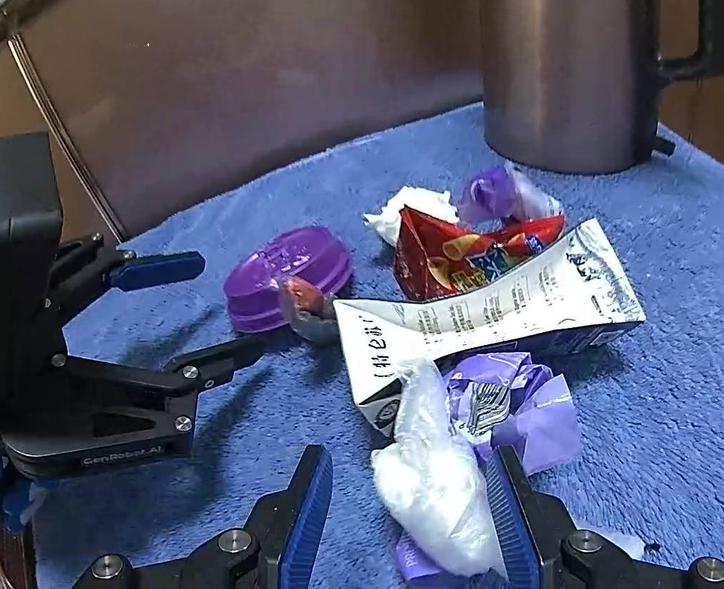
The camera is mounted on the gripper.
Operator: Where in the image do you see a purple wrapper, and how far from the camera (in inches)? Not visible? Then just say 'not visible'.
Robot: (514, 406), 5.4 inches
